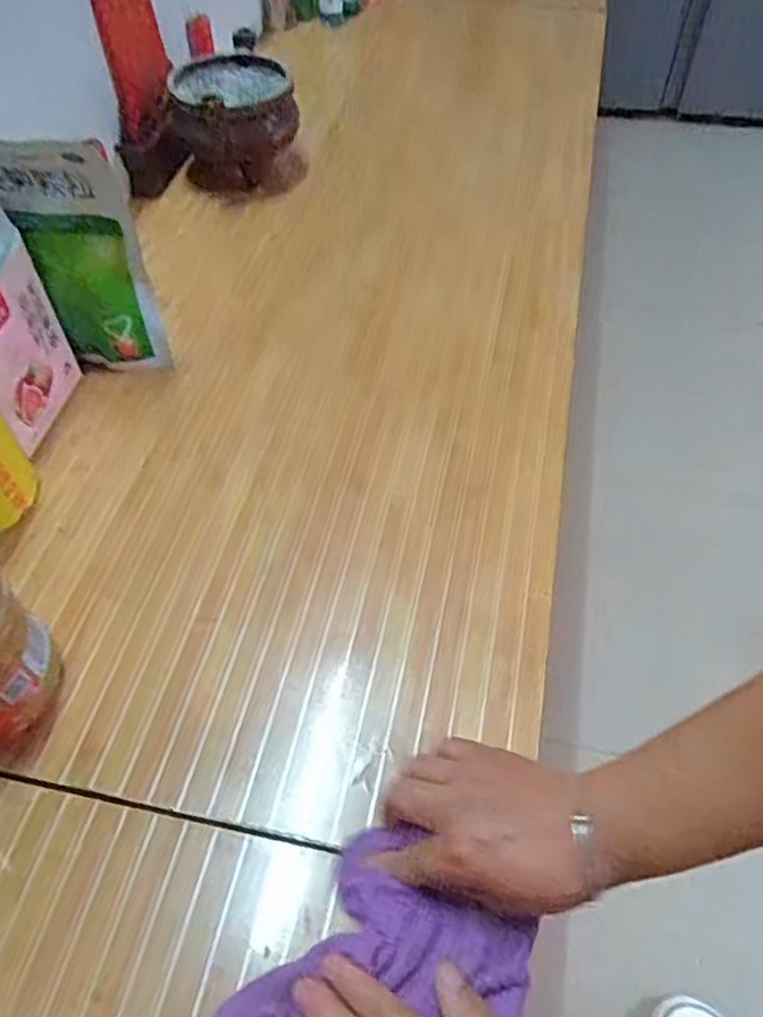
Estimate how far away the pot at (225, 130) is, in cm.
89.4
